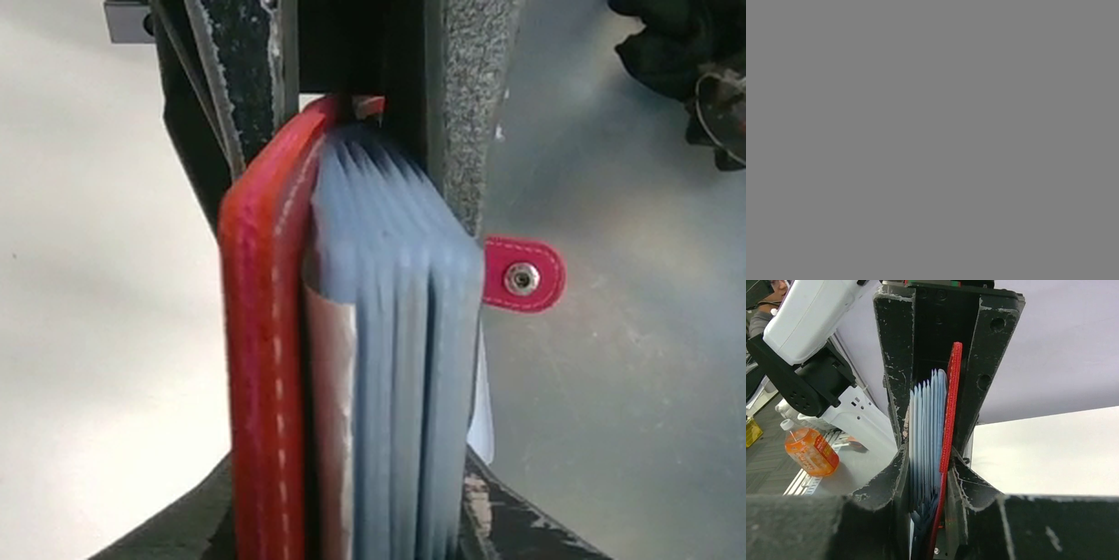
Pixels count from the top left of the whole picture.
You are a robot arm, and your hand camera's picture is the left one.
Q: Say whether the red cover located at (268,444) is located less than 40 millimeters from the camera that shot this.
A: no
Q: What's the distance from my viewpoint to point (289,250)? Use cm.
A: 7.3
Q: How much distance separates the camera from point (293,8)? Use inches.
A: 4.2
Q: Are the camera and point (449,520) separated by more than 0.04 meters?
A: yes
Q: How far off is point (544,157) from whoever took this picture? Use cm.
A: 70.5
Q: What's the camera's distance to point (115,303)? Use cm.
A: 48.7
